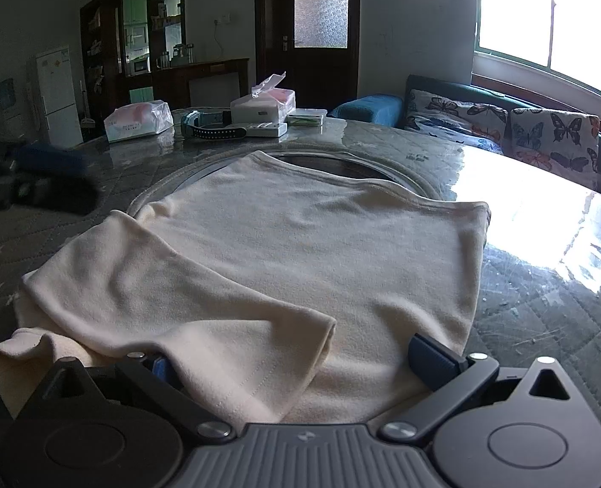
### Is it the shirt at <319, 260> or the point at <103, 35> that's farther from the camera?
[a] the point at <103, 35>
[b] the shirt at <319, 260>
a

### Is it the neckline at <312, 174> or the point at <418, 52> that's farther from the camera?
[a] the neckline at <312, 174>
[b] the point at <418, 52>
b

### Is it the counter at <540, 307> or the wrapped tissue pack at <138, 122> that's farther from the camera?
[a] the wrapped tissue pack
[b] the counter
a

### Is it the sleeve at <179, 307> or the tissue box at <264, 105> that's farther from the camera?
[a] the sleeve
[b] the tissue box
b

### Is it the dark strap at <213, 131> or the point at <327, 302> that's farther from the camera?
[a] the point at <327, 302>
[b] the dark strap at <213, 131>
b

